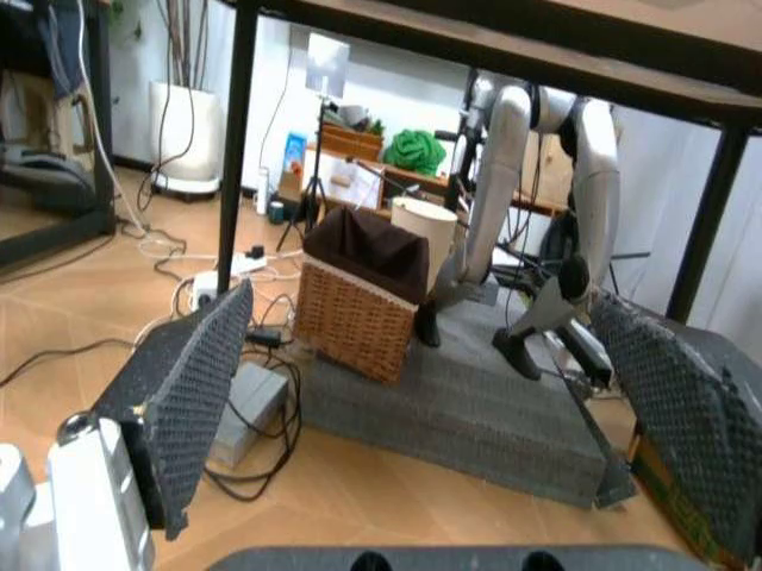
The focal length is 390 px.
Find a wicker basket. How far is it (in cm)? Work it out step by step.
Pixel: (355, 321)
Edge pixels: (299, 296), (406, 347)
Apparent span = √((406 - 299)² + (347 - 296)²) = 119 px
Actual span ≈ 29.3 cm
Depth = focal length · actual span / apparent span = 390 · 29.3 / 119 = 96.0 cm
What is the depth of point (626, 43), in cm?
54.8
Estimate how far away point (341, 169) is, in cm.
229.7
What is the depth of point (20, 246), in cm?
129.9
